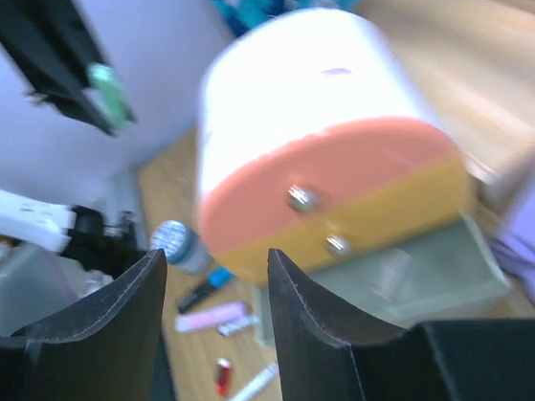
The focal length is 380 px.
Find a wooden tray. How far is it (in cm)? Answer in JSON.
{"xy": [465, 46], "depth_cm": 51.9}
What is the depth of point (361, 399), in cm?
5.2
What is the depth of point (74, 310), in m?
0.088
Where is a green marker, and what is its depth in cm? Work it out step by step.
Location: (104, 80)
Edges: (95, 63), (125, 125)
Apparent span = sqrt((125 - 95)^2 + (125 - 63)^2) = 69 px
Actual span: about 5.3 cm
Depth = focal length * actual span / apparent span = 380 * 5.3 / 69 = 29.2 cm
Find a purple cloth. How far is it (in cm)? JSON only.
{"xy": [512, 245], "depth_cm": 33.9}
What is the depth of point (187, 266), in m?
0.583
